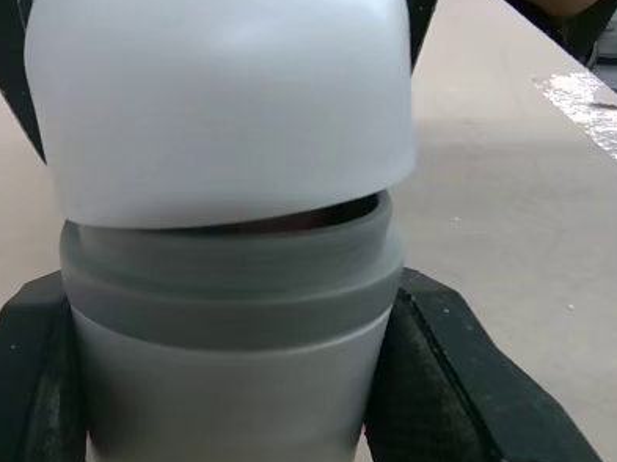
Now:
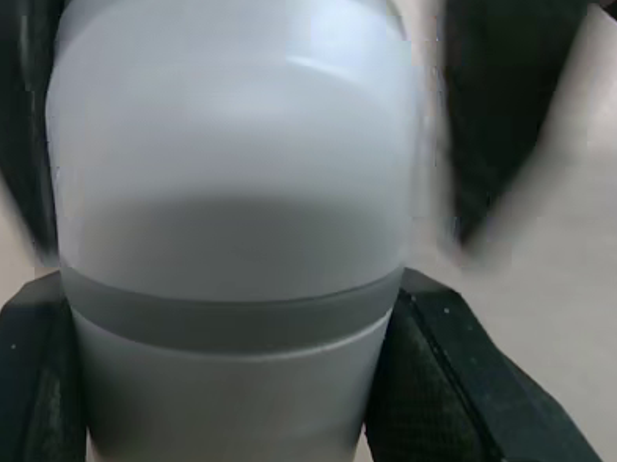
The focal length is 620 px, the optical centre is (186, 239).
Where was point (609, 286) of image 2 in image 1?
[503, 262]
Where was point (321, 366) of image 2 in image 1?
on the gripper
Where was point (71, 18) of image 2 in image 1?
moved
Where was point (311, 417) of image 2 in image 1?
on the gripper
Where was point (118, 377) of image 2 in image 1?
on the gripper
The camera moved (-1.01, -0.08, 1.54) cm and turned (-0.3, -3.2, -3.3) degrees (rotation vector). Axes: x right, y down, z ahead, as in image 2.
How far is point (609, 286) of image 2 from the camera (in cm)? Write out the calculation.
In image 1: (503, 262)
Lens distortion: too large to triangulate
Estimated depth ≈ 17.7 cm
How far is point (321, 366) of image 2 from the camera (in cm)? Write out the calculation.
In image 1: it moves with the camera, so can't triangulate
Estimated depth ≈ 6.8 cm
